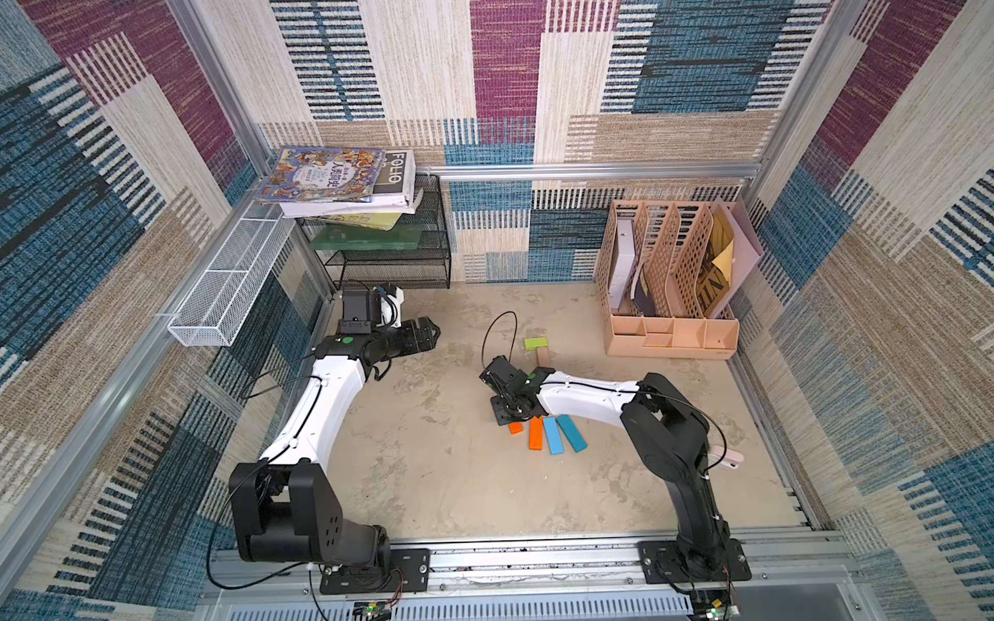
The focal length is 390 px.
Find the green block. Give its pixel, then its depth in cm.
(531, 343), 108.8 cm
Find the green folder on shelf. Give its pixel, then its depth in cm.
(331, 236), 101.2 cm
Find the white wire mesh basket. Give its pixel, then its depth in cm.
(216, 310), 72.0 cm
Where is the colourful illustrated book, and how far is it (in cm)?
(327, 175), 82.6 cm
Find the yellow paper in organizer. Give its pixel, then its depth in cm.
(725, 261), 91.8 cm
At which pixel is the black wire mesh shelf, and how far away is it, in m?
(420, 267), 1.214 m
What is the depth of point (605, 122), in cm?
88.4
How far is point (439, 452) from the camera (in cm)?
90.8
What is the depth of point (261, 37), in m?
0.74
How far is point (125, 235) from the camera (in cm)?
59.5
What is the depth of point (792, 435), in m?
0.91
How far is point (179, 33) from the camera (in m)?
0.71
